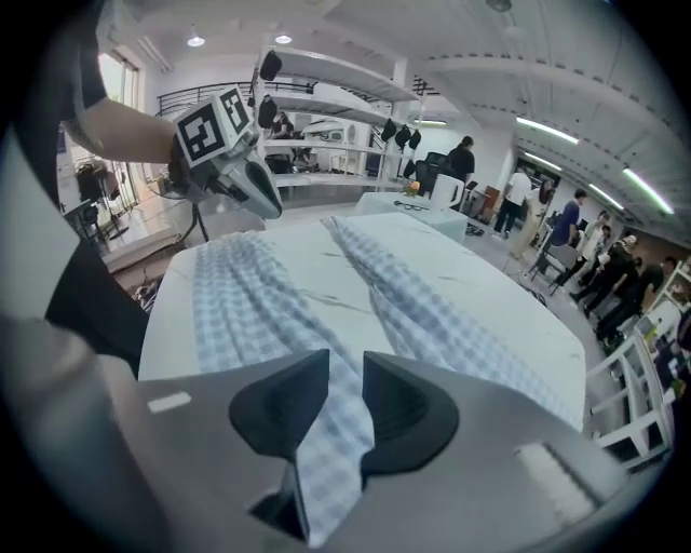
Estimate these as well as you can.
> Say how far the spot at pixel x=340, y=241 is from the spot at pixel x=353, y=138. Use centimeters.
They're about 519.6 cm apart.
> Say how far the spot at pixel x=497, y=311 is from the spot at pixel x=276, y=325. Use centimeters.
They're about 35.1 cm apart.
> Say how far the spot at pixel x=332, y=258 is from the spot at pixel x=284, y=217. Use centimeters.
They're about 183.8 cm apart.
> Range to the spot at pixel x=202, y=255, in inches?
It's 10.5 in away.
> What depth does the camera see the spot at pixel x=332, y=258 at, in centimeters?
It's about 30.2 cm away.
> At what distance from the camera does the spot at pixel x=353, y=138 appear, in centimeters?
The depth is 393.1 cm.
